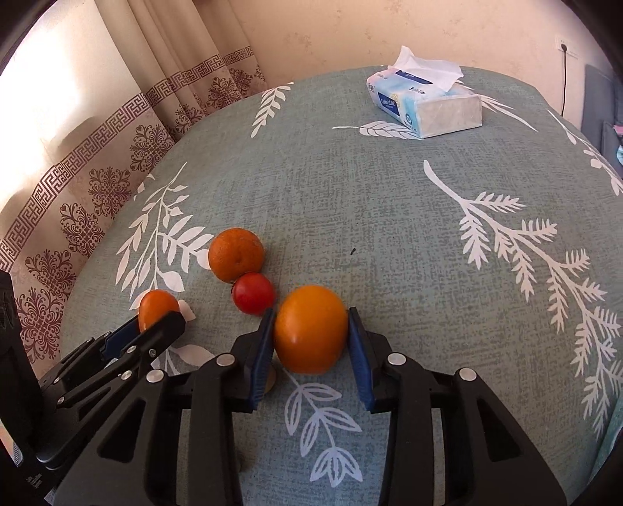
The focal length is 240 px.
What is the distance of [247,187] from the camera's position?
0.774ft

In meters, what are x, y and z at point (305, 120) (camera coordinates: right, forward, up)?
(-0.004, 0.292, 0.184)

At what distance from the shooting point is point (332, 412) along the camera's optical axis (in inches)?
4.09

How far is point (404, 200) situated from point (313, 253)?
79 mm

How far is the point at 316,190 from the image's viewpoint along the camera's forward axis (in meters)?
0.200

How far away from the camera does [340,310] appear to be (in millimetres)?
107

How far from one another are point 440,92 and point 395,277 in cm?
19.0

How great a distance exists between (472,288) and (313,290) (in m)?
0.093

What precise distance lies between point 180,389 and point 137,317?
12.5cm

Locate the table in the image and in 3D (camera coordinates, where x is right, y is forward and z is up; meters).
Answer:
(389, 218), at (0.057, 0.161, 0.026)

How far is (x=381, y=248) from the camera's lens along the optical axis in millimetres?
150

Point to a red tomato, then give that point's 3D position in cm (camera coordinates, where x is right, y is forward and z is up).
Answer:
(253, 293), at (-3.3, 14.0, -2.3)

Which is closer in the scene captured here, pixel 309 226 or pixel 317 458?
pixel 317 458

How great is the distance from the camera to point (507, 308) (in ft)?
0.324

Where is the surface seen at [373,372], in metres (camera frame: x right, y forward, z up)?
(0.021, 0.070, -0.038)

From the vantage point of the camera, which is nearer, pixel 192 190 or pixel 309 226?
pixel 309 226

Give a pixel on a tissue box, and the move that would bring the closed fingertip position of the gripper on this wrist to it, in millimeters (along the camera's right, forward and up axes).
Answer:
(426, 105), offset (109, 43, 177)

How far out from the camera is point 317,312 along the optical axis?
101 millimetres

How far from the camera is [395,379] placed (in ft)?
0.225

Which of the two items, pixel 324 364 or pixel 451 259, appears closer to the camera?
pixel 324 364
